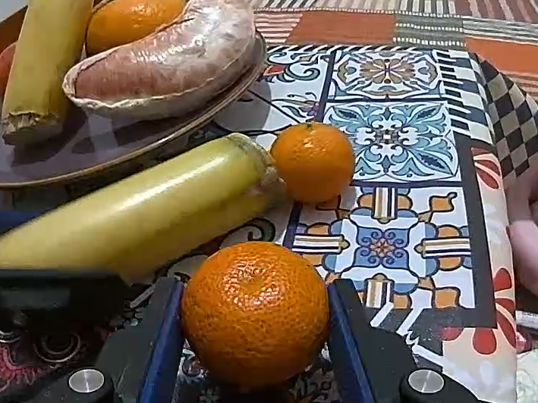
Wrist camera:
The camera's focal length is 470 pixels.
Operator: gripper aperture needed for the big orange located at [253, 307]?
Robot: 35 millimeters
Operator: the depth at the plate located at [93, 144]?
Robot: 231 millimeters
